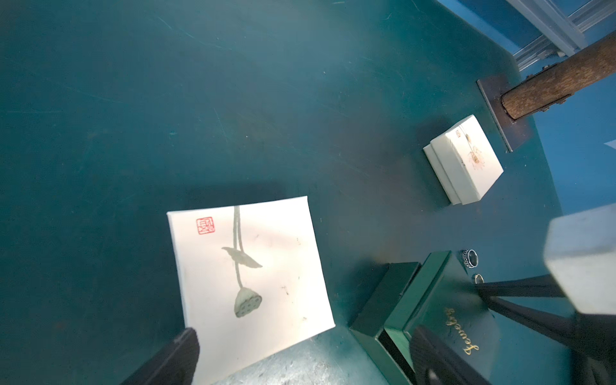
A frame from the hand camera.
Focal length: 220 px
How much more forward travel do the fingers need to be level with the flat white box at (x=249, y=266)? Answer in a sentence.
The flat white box at (x=249, y=266) lies ahead of the gripper tips, along the gripper axis, by 35 millimetres.
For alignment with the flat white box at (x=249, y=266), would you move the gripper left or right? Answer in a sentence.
With respect to the fingers, the flat white box at (x=249, y=266) is located on the left.
